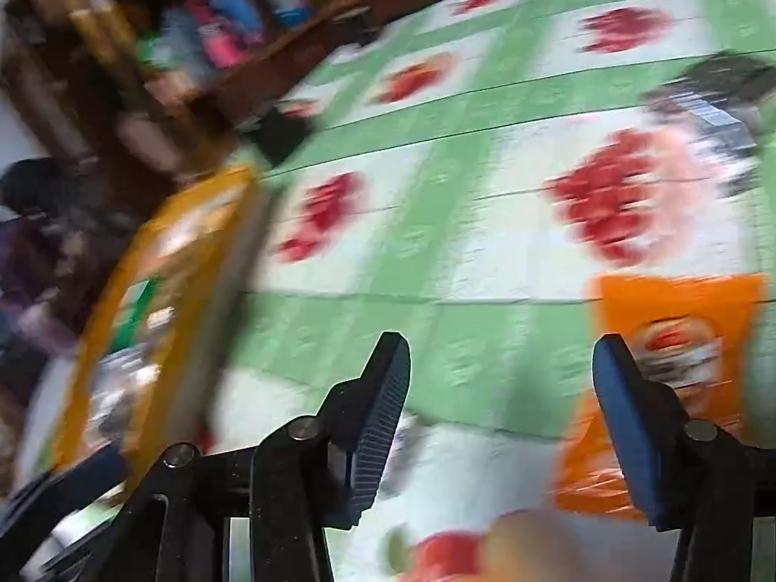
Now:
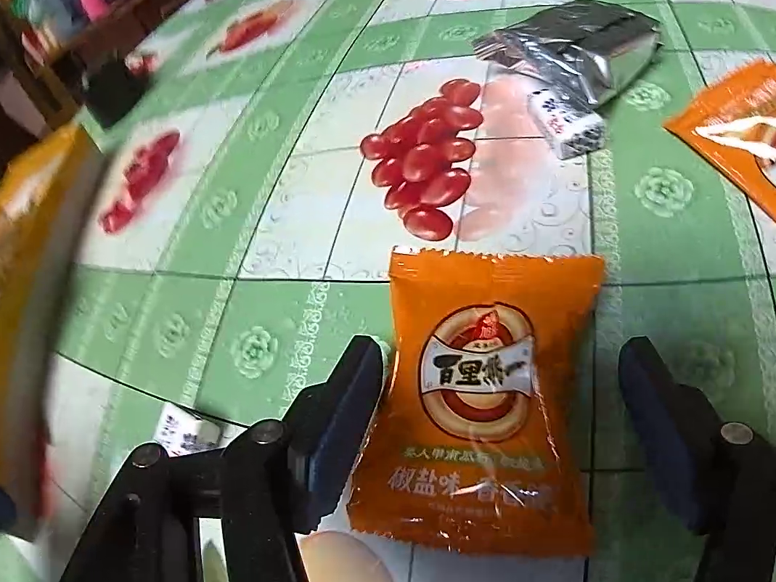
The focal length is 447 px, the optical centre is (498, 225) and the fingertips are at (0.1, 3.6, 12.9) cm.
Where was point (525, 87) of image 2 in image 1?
[689, 135]
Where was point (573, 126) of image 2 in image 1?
[730, 169]
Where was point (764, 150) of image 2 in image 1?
out of view
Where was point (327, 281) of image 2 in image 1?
[528, 302]
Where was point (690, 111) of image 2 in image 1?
out of view
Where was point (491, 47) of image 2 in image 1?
[657, 100]
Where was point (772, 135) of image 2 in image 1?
out of view
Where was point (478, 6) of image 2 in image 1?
[631, 59]
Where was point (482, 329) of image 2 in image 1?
[674, 336]
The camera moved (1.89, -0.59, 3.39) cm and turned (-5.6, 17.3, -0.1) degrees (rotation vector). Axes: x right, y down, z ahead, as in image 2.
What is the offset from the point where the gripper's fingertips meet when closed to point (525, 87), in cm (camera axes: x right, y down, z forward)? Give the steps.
Same point in image 1: (689, 135)
Lens distortion: too large to triangulate
Depth ≈ 20.8 cm
Right of the camera ≈ 1.3 cm
Down from the camera ≈ -6.7 cm
From the fingertips = (right, down, depth) - fingertips = (1.3, -6.7, 20.8) - (0.1, 3.6, 12.9) = (1.2, -10.3, 7.9) cm
Between the fingers? no
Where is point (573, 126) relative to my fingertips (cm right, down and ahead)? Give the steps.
Same point in image 1: (730, 169)
Lens distortion: too large to triangulate
Depth ≈ 16.7 cm
Right of the camera = (x - centre x) × depth / focal length = (573 - 498) × 16.7 / 447 = 2.8 cm
Down from the camera = (y - centre y) × depth / focal length = (126 - 225) × 16.7 / 447 = -3.7 cm
From the fingertips = (right, down, depth) - fingertips = (2.8, -3.7, 16.7) - (0.1, 3.6, 12.9) = (2.7, -7.3, 3.8) cm
Between the fingers? no
